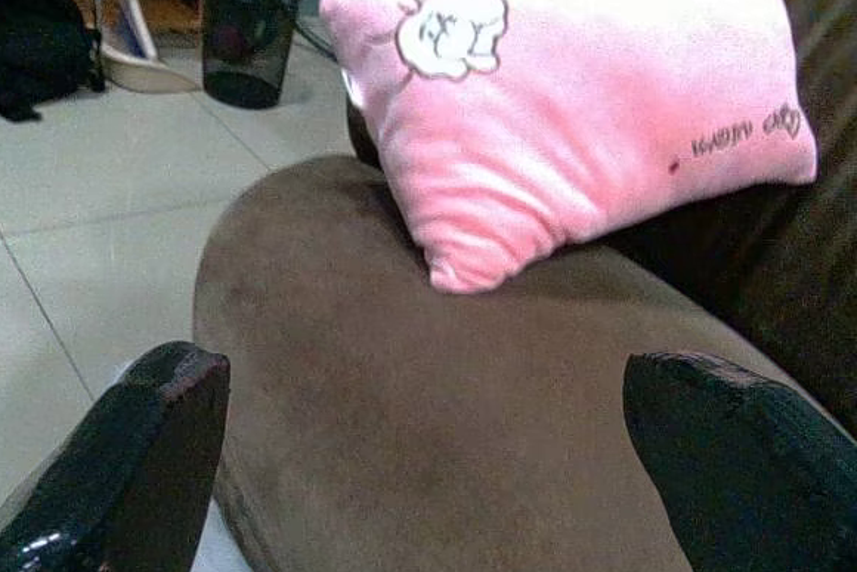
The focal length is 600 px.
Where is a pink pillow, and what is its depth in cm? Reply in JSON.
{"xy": [547, 111], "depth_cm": 42.3}
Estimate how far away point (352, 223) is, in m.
0.497
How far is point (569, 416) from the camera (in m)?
0.385
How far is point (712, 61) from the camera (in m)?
0.448
